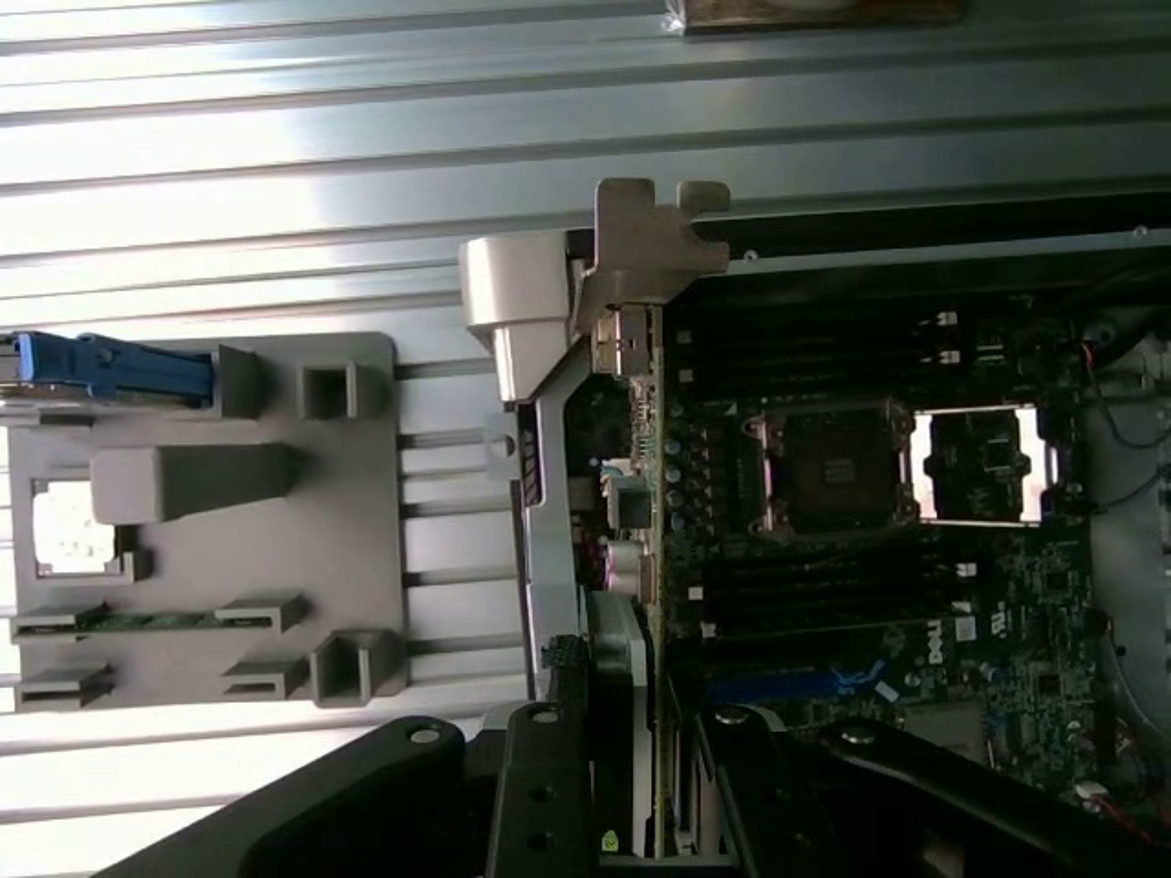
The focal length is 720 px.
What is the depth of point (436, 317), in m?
0.414
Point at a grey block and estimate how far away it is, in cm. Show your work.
Position in the image: (165, 483)
Opposite edges: (190, 444), (193, 512)
Size in the image = √((193 - 190)² + (512 - 444)²) = 68 px
True size ≈ 2.8 cm
Distance = focal length × true size / size in the image = 720 × 2.8 / 68 = 29.6 cm
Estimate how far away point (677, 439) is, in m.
0.396
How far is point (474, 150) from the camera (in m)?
0.414
